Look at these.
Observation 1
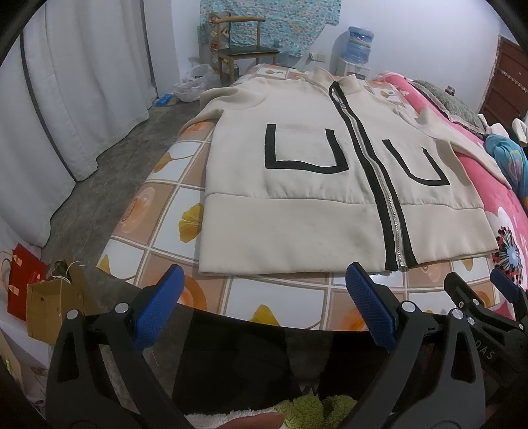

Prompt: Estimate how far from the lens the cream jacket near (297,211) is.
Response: 22.8 cm

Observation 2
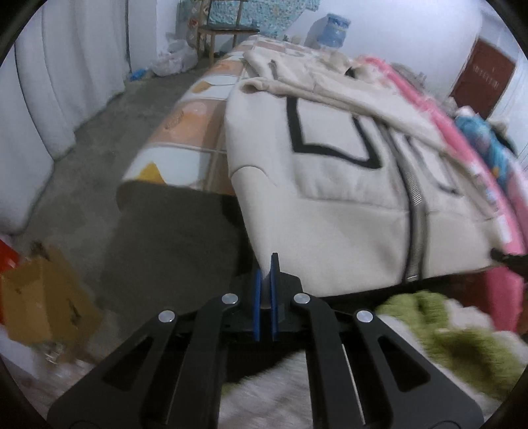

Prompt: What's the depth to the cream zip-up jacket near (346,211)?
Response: 16.5 cm

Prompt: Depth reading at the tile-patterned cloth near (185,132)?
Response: 19.5 cm

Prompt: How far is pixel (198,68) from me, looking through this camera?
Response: 137.0 cm

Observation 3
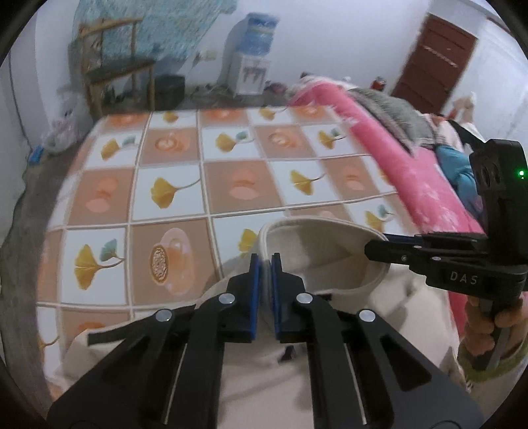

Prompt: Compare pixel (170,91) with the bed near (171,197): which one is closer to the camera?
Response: the bed near (171,197)

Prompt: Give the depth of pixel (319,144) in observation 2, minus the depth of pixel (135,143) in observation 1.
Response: -91.1 cm

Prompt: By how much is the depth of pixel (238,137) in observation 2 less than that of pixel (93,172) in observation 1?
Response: 77.9 cm

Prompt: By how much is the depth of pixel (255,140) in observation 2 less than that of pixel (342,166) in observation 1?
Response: 10.3 cm

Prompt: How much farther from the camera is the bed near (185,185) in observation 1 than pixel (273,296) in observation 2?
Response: 17.3 cm

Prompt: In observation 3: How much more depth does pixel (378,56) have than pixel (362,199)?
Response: 128.4 cm

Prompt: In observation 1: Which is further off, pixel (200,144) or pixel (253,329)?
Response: pixel (200,144)

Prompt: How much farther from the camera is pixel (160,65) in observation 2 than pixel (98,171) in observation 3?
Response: 91.6 cm

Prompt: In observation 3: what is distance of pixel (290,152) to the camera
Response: 34.3 cm

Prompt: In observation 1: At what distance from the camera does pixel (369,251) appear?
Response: 20.1 cm

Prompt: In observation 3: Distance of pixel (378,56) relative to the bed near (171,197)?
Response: 269.5 cm

